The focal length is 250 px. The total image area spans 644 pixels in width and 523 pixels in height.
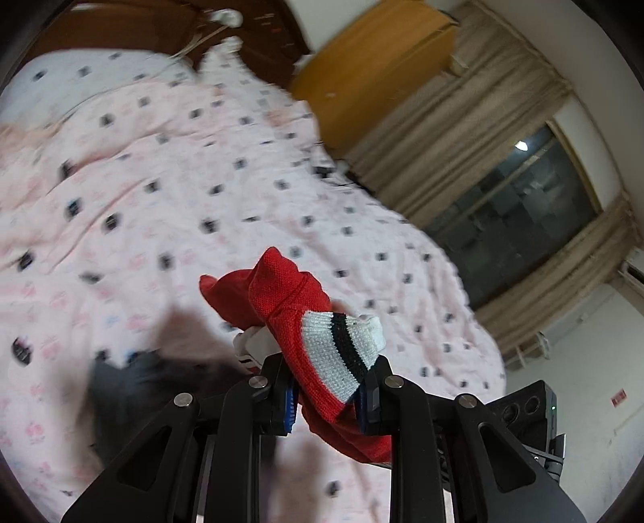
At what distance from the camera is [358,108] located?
1205 mm

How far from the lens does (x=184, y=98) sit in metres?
0.429

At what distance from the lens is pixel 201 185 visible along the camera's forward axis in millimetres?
432

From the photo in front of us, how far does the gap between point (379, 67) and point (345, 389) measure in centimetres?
147.5

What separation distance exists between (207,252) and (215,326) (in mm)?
124

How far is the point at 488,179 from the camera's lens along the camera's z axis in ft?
5.008

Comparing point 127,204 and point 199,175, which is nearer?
point 127,204

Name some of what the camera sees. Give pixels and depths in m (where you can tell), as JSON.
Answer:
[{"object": "dark folded garment", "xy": [133, 378], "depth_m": 0.187}, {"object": "red knit garment", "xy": [286, 298], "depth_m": 0.098}, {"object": "dark window", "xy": [519, 217]}, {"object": "white-and-black striped cuff", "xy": [342, 350], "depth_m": 0.085}, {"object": "pink patterned cover", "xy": [161, 169], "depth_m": 0.363}]

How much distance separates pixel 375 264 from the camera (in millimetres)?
682

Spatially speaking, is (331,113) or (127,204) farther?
(331,113)

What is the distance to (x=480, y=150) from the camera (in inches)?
54.42

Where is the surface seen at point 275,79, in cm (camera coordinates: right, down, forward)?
(-24.8, -103.3, 100.8)

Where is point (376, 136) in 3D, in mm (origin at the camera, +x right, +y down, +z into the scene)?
(416, -1052, 1681)

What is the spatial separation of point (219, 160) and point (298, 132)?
42.0cm

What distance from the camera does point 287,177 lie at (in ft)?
1.990

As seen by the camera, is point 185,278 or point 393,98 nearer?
point 185,278

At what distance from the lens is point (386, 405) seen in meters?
0.071

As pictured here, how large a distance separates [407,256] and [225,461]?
2.534 ft
